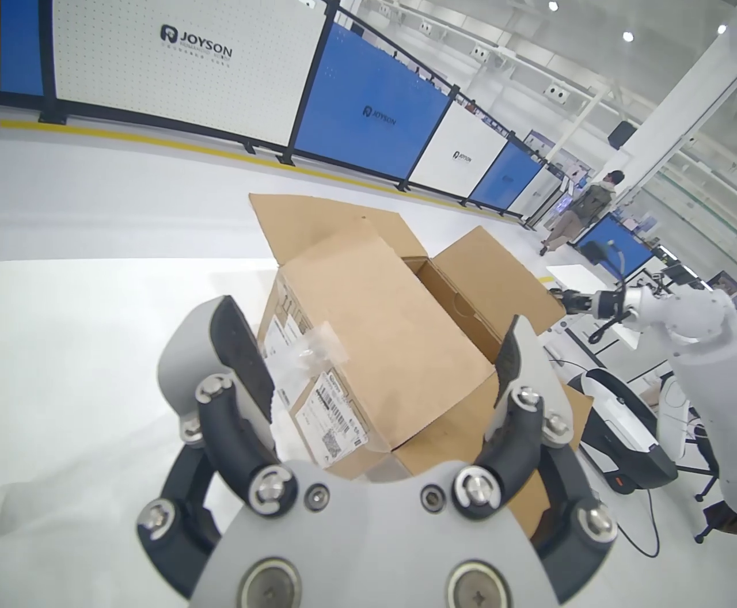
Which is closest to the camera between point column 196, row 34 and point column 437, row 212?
point column 196, row 34
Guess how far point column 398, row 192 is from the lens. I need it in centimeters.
315 cm
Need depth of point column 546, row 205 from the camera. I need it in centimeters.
496 cm
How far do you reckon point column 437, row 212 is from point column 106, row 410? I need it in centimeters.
340 cm
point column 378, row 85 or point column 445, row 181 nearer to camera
point column 378, row 85
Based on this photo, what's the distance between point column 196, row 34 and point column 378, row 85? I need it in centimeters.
133 cm
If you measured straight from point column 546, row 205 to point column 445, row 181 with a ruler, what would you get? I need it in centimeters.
268 cm
